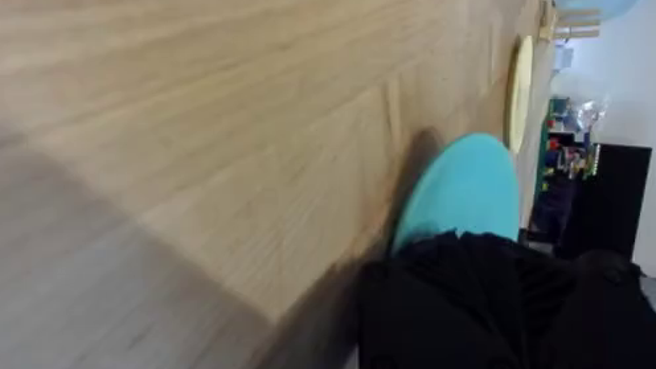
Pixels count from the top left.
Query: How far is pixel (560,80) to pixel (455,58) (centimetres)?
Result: 237.5 cm
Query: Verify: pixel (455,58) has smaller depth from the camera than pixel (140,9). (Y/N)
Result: N
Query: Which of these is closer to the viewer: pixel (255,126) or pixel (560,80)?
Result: pixel (255,126)
